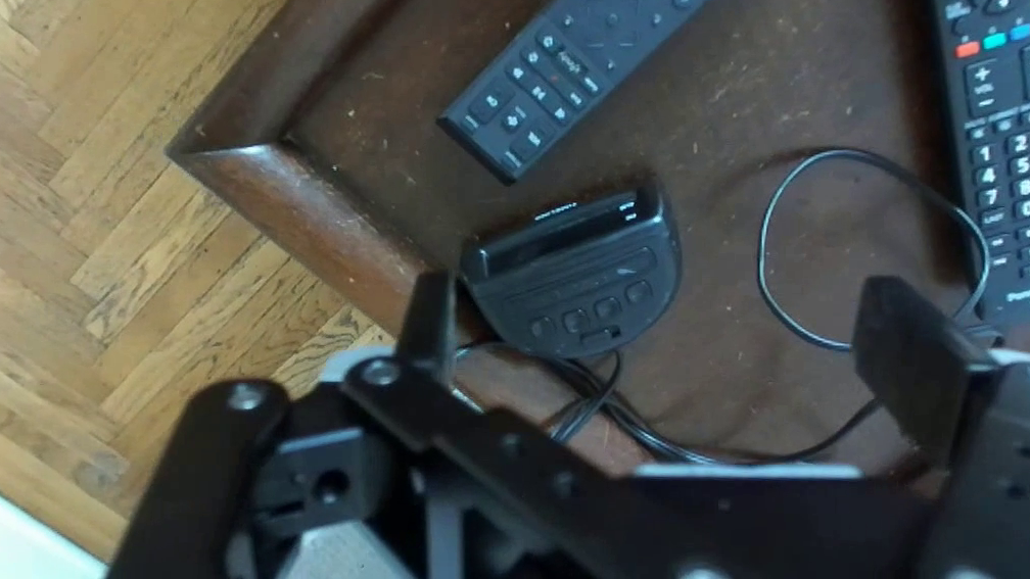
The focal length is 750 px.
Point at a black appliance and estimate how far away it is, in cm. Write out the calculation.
Pixel: (568, 284)
Edge pixels: (484, 318), (678, 241)
Size in the image = sqrt((678 - 484)^2 + (318 - 241)^2) = 209 px
True size: about 9.2 cm
Distance = focal length * true size / size in the image = 750 * 9.2 / 209 = 33.0 cm
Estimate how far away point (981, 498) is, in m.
0.081
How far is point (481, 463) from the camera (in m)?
0.087
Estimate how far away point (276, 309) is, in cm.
113.8
